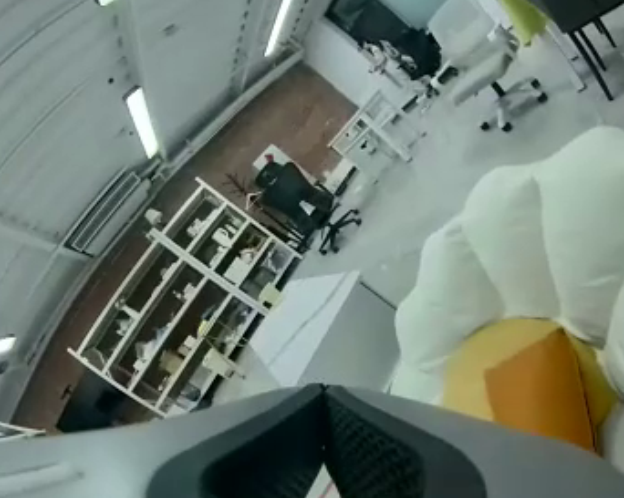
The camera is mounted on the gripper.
Query: How distant is the spot at column 106, row 114 from the spot at column 285, row 296? Measure in cm. Answer in JSON.
Result: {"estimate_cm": 263}
Query: Distance of the spot at column 106, row 114 from the lens? Measure in cm. Answer in JSON.
Result: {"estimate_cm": 230}
Query: Distance, the spot at column 314, row 8 to the spot at column 92, row 405? Measure in cm. Answer in JSON.
Result: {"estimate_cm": 720}
Query: How much larger is the depth of the spot at column 214, row 400 than that of the spot at column 285, row 296? Measure in cm. Answer in JSON.
Result: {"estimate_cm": 163}
